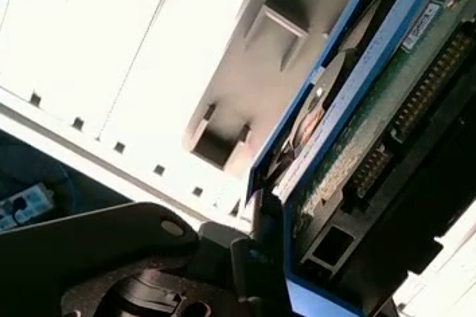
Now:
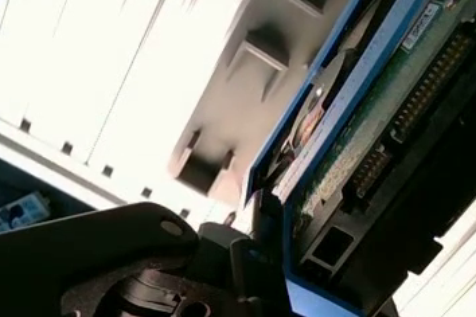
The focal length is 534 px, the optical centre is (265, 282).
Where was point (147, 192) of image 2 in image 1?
[160, 170]
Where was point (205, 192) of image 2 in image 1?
[221, 166]
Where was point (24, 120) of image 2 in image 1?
[34, 94]
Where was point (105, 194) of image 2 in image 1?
[116, 170]
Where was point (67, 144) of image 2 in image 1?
[78, 119]
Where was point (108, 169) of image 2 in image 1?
[120, 146]
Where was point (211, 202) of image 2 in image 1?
[227, 177]
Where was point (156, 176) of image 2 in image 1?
[170, 151]
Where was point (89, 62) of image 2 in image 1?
[102, 32]
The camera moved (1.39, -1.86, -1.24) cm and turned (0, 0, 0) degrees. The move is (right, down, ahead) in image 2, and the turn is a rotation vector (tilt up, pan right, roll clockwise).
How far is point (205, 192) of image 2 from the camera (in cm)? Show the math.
Match in image 1: (221, 166)
Lens distortion: small
Corrected for the turn = (221, 166) rotated by (0, 0, 0) degrees = (221, 166)
Disparity in y = 166 - 192 = -26 px
Pixels from centre = 166 - 282 = -116 px
Depth = (focal length * move down - pixels from centre * move ahead) / disparity = (534 * (-1.86) - (-116) * (-1.24)) / (-26) = (-993.24 - 143.84) / (-26) = -1137.08 / (-26) = 43.7 cm
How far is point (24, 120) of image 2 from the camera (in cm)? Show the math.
Match in image 1: (34, 94)
Lens distortion: small
Corrected for the turn = (34, 94) rotated by (0, 0, 0) degrees = (34, 94)
Disparity in y = 94 - 120 = -26 px
Pixels from centre = 94 - 282 = -188 px
Depth = (focal length * move down - pixels from centre * move ahead) / disparity = (534 * (-1.86) - (-188) * (-1.24)) / (-26) = (-993.24 - 233.12) / (-26) = -1226.36 / (-26) = 47.2 cm
